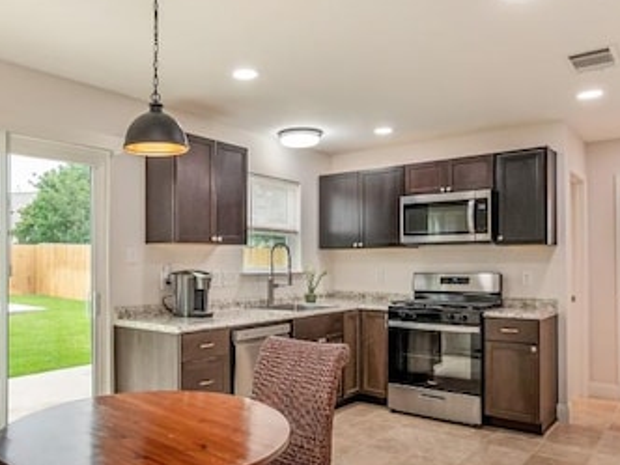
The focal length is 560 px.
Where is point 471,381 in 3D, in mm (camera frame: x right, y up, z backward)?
(1270, -1212, -4637)

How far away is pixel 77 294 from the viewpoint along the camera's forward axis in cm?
353

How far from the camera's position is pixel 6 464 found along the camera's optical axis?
141 centimetres

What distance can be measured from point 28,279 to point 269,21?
2.04 m

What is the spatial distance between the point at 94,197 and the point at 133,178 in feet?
1.17

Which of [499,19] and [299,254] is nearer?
[499,19]

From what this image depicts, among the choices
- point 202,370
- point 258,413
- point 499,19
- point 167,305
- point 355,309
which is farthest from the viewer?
point 355,309

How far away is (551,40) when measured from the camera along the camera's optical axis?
3.22 meters

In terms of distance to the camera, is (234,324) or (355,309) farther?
(355,309)

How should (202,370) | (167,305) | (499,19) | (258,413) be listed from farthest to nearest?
(167,305)
(202,370)
(499,19)
(258,413)

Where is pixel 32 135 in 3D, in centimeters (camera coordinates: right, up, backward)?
(-167, 58, -318)

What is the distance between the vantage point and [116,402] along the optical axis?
82.2 inches

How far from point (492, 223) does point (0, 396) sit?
3952 mm

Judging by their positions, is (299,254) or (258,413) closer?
(258,413)

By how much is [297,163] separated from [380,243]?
3.81 feet

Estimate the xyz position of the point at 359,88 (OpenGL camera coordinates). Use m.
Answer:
(0.31, 0.98, -3.95)

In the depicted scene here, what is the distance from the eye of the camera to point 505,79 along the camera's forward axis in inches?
152

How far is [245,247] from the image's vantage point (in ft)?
16.7

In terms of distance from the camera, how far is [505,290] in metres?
5.25

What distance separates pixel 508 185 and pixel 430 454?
91.1 inches

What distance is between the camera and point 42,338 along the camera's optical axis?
3.27 meters

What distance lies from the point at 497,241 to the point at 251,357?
2370 millimetres

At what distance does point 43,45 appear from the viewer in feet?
9.71
